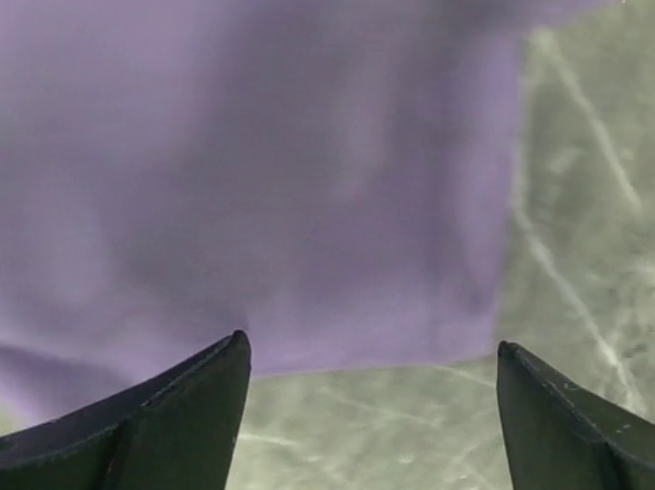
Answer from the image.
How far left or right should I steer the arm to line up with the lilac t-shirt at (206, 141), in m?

left by 0.039

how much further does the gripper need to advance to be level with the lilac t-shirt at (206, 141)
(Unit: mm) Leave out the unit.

28

